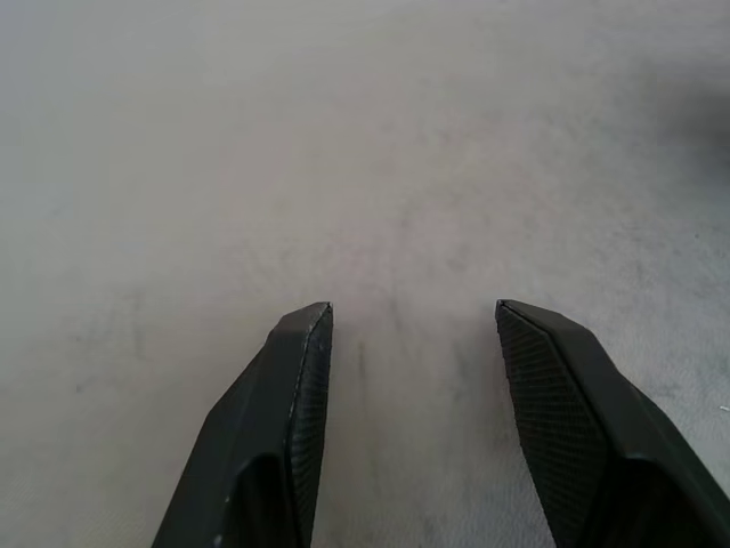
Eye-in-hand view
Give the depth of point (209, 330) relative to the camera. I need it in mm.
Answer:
90 millimeters
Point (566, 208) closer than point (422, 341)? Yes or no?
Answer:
no
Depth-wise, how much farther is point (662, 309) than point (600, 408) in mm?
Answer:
31 millimeters
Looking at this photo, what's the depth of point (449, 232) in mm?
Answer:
111 millimeters
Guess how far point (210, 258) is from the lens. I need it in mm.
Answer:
107 millimeters
